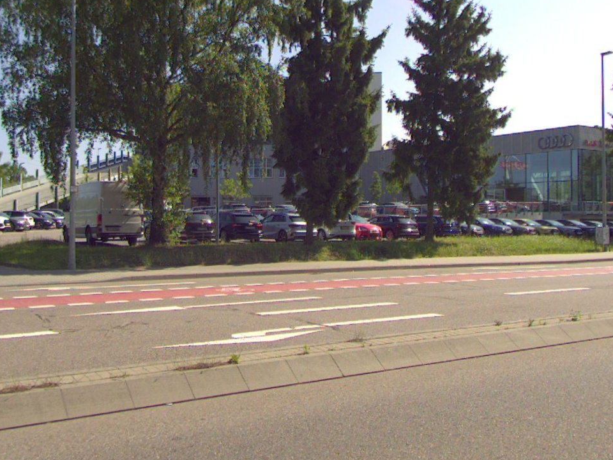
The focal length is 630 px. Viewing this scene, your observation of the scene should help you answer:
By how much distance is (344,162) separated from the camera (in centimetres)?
2576

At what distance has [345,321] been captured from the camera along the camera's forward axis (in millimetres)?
8567

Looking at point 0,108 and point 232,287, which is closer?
point 232,287

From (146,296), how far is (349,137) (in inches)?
594

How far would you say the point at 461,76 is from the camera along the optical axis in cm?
3047

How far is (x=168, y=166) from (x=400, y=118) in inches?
486

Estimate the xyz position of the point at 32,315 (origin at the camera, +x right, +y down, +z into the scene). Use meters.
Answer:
(-3.94, 1.19, 8.67)

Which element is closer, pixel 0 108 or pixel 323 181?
pixel 0 108

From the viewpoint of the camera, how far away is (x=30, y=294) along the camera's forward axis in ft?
38.0

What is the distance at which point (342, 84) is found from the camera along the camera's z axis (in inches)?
987

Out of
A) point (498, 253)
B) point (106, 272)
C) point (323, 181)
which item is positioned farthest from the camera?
point (498, 253)

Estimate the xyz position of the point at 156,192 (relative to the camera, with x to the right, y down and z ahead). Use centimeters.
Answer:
(-579, -138, 2368)

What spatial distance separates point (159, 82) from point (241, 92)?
3.52 m

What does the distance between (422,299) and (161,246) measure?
12559 mm

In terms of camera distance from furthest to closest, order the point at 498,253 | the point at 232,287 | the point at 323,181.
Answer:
the point at 498,253, the point at 323,181, the point at 232,287

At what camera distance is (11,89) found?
71.3 feet

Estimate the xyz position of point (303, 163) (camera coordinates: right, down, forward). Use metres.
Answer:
(-0.17, -2.54, 24.96)

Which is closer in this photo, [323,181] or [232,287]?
[232,287]

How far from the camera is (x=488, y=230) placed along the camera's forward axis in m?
37.1

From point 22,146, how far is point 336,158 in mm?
12456

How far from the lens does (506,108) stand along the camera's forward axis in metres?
29.9

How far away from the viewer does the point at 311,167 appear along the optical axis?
953 inches

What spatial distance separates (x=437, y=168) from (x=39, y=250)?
722 inches
